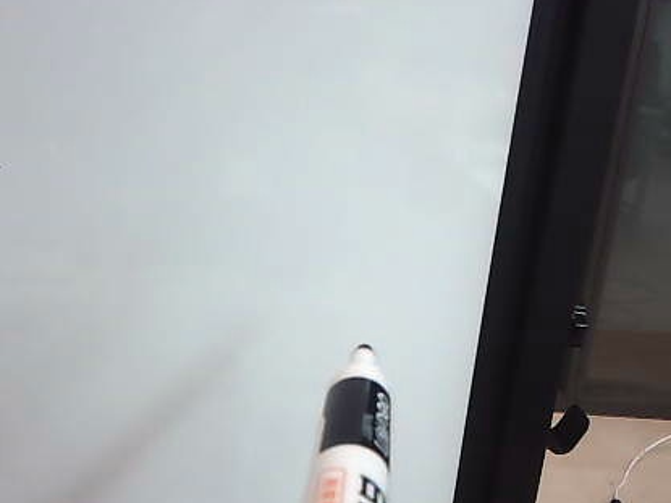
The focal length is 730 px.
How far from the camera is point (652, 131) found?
6.123 feet

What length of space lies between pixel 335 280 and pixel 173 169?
7.9cm

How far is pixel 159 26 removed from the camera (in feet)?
0.946

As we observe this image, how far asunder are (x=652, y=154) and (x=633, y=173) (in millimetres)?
68

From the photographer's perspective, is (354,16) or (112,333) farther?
(112,333)

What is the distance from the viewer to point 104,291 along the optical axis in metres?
0.318

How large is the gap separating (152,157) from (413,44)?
0.111 metres

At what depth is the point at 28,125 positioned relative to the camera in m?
0.300

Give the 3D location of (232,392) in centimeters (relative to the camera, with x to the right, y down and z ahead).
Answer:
(-4.6, 6.3, 33.0)

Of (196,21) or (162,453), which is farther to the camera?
(162,453)

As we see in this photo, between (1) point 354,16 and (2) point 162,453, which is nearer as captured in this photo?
(1) point 354,16

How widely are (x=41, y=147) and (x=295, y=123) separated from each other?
9.9cm

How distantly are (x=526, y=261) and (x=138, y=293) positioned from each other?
6.45 inches

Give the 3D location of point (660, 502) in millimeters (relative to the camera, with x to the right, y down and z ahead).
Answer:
(785, 605, 1694)

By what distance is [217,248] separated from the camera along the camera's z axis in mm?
312

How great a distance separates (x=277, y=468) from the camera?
34.0 cm

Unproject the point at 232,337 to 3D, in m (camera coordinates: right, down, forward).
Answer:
(-0.045, 0.037, 0.322)

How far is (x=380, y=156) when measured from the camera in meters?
0.300

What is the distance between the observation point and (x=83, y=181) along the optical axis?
1.001ft

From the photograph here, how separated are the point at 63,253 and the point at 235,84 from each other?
10.0 cm

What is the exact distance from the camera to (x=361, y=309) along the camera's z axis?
1.044ft
